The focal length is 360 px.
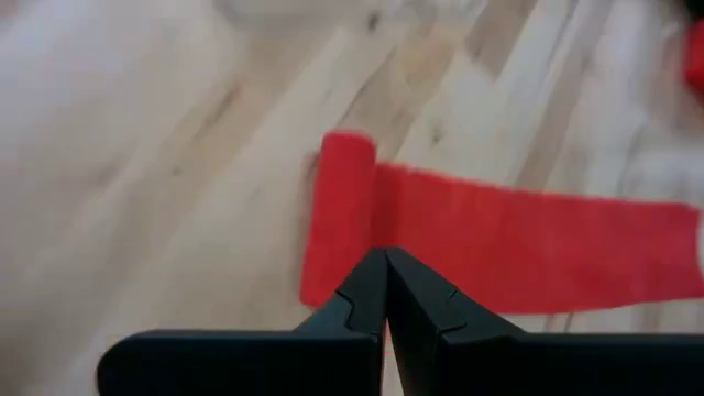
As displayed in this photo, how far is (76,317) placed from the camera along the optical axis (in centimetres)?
16.9

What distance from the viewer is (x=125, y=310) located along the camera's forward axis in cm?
17.7

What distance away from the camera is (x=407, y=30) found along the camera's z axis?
0.911 feet

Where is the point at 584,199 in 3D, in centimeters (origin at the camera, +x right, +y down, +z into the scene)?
(20.9, -0.1, 32.1)

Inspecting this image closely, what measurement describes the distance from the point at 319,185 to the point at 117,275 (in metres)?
0.113

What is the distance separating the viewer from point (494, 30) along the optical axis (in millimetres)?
316

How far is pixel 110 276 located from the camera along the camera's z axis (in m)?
0.177

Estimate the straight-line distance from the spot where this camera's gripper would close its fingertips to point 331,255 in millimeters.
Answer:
93

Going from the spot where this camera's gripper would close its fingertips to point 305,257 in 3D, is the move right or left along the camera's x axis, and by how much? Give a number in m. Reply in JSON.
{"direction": "left", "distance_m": 0.039}

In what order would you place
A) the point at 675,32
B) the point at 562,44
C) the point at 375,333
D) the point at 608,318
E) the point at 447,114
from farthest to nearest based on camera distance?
the point at 675,32
the point at 562,44
the point at 608,318
the point at 447,114
the point at 375,333

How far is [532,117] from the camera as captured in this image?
1.032 ft

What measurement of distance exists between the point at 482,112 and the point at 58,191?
286 millimetres

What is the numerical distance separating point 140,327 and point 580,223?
0.339m

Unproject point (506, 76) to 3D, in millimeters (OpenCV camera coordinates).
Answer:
(133, -110, 311)

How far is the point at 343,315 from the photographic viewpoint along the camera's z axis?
0.208 ft

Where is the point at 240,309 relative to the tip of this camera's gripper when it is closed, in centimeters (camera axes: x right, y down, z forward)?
(-7.3, 4.1, 8.8)

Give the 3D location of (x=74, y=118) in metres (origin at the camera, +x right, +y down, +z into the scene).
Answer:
(-0.146, -0.043, 0.183)

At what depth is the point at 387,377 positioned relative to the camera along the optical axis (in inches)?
8.73

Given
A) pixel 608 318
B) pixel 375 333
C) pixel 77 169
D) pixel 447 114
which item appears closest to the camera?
pixel 375 333

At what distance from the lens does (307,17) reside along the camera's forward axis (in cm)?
24.6

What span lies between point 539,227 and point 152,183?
28.3cm

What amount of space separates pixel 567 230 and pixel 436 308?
0.959ft

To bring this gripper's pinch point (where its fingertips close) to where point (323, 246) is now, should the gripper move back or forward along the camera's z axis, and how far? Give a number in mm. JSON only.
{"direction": "forward", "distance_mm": 90}

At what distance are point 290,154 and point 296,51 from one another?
73 mm

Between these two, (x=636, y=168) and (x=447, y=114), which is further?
(x=636, y=168)

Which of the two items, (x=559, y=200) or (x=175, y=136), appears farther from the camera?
(x=559, y=200)

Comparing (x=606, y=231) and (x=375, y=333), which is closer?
(x=375, y=333)
